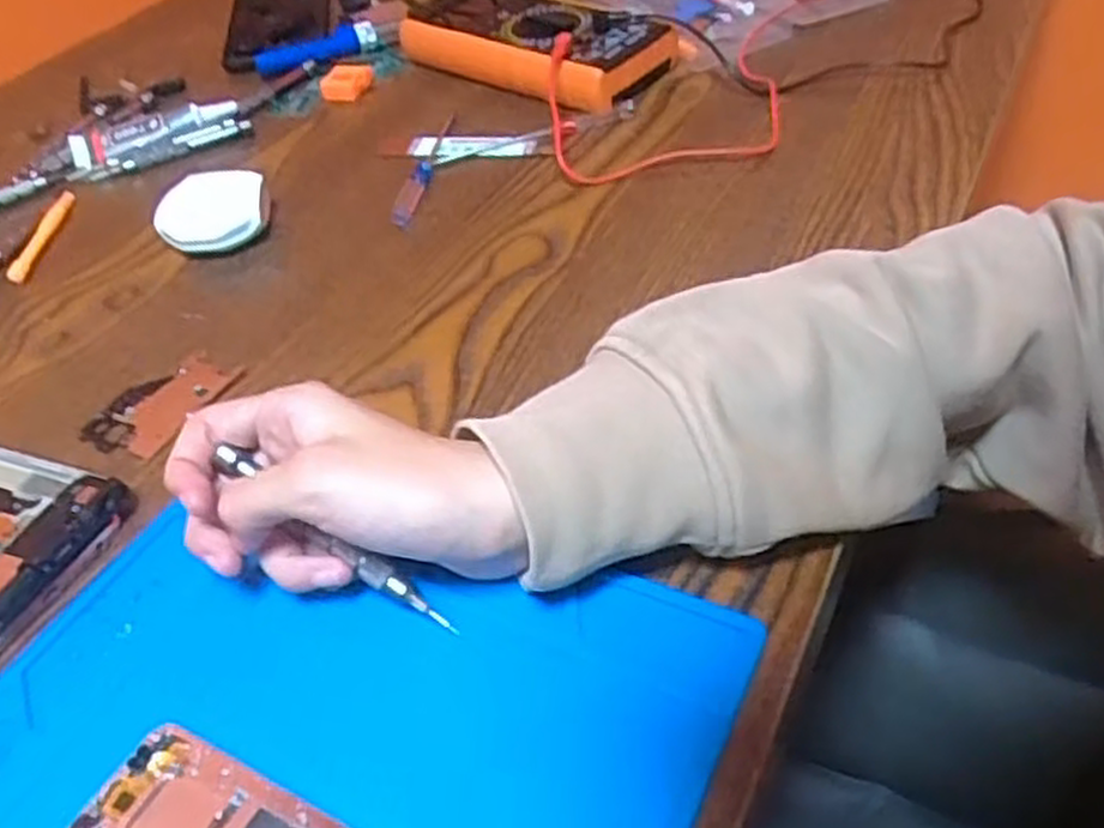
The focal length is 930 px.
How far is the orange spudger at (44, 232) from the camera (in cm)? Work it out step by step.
Opposite edges: (72, 191), (11, 283)
True span ~ 6.4 cm
Span in pixels = sqrt((72 - 11)**2 + (283 - 191)**2) = 110 px
Depth = focal length * true span / span in pixels = 930 * 6.4 / 110 = 54.1 cm
